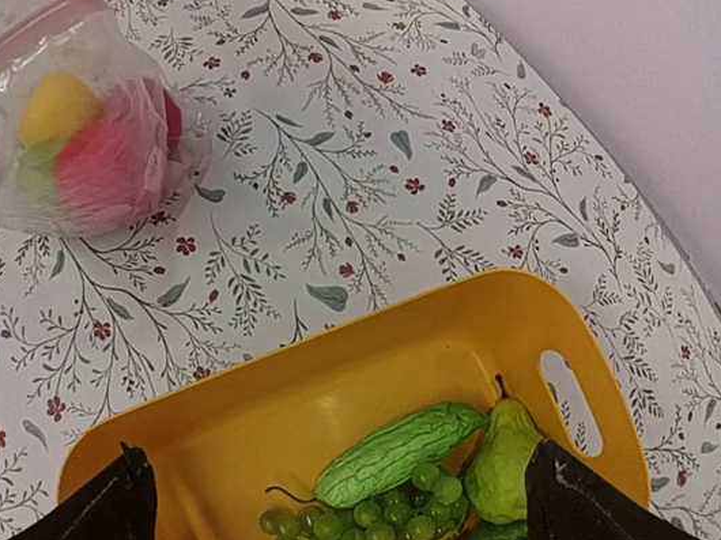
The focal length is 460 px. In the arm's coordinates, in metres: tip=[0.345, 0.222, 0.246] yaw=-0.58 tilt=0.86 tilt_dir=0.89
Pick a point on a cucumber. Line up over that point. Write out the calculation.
Cucumber: pixel (427, 435)
Where the gripper would land: (301, 442)
Offset right in the picture: about 0.081 m
Offset up in the picture: about 0.003 m
Picture right, in the arm's axes = (cos(yaw), sin(yaw)) = (cos(-0.58), sin(-0.58)) = (0.836, -0.548)
Picture up, in the arm's axes = (-sin(yaw), cos(yaw)) = (0.548, 0.836)
Move = offset right * picture right + offset up * picture up = 0.081 * (0.836, -0.548) + 0.003 * (0.548, 0.836) = (0.069, -0.042) m
Goal = tip + move = (0.345, 0.222) + (0.069, -0.042) = (0.414, 0.180) m
Distance to move = sqrt(0.069^2 + (-0.042)^2) = 0.081 m
Already lined up (within 0.02 m)? 0.081 >= 0.02, so no
